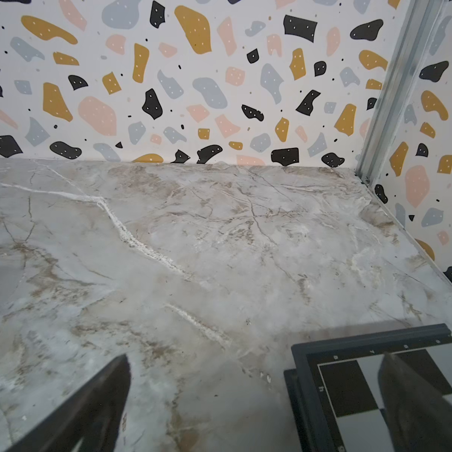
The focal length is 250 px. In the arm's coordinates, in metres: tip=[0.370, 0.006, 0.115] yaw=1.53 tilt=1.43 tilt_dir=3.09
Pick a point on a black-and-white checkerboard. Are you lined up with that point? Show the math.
Black-and-white checkerboard: at (345, 372)
Spot straight below the gripper: below the image
Error right in the image ≈ 0.064 m
Error up in the image ≈ 0.033 m
Image right, in the arm's axes = (cos(yaw), sin(yaw)) = (cos(1.53), sin(1.53)) = (0.041, 0.999)
Image up, in the arm's axes = (-sin(yaw), cos(yaw)) = (-0.999, 0.041)
Move = error right × image right + error up × image up = 0.064 × (0.041, 0.999) + 0.033 × (-0.999, 0.041) = (-0.030, 0.065) m
Goal = tip + move = (0.370, 0.006) + (-0.030, 0.065) = (0.340, 0.071) m
Length of the move = √((-0.030)² + 0.065²) = 0.072 m
Lined up (within 0.02 m)? 0.072 ≥ 0.02, so no
